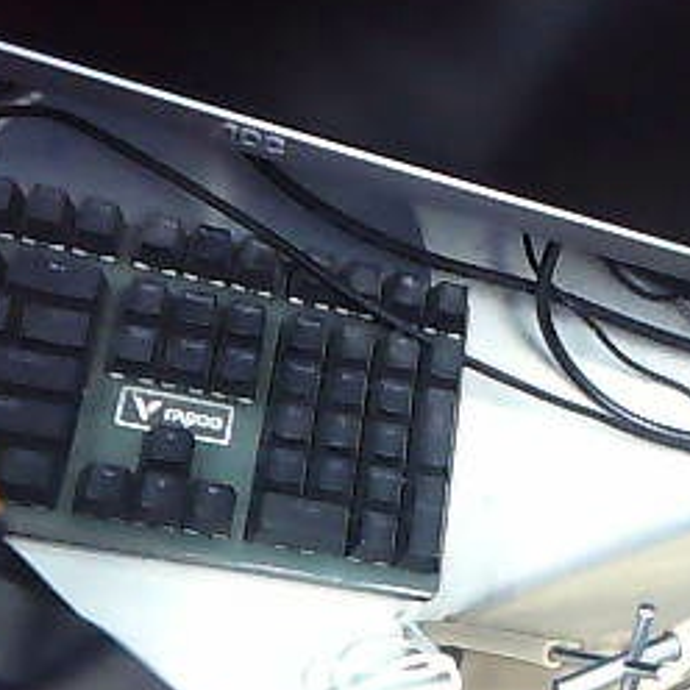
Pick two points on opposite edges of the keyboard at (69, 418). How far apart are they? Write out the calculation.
Real size ≈ 13.6 cm
Opposite edges: (44, 538), (115, 207)
Size in pixels = sqrt((115 - 44)^2 + (538 - 207)^2) = 339 px
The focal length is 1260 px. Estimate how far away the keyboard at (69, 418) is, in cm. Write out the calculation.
Distance from the camera = focal length * real size / size in pixels = 1260 * 13.6 / 339 = 50.5 cm
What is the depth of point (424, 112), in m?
0.417
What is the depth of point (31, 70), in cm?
41.5
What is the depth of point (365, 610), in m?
0.514
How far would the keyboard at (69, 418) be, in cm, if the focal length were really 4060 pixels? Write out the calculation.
Distance from the camera = focal length * real size / size in pixels = 4060 * 13.6 / 339 = 162.9 cm
